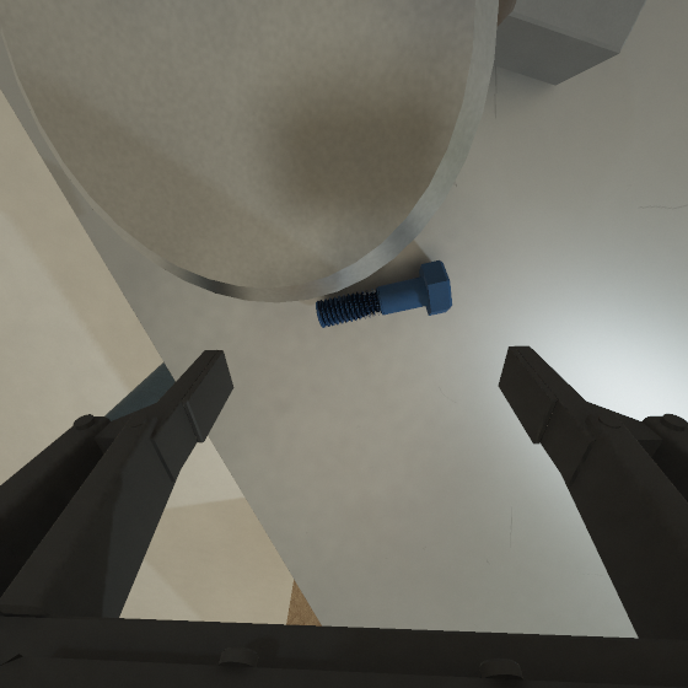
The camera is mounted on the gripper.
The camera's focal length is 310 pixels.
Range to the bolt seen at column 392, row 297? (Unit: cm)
16 cm from the camera.
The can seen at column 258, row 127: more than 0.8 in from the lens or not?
Yes
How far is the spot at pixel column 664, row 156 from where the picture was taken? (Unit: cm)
That's 14 cm.
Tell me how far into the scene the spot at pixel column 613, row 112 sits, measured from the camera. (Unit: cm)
It's 14 cm away.
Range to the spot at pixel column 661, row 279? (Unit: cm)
About 17 cm from the camera.
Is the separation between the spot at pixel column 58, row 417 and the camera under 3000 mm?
Yes
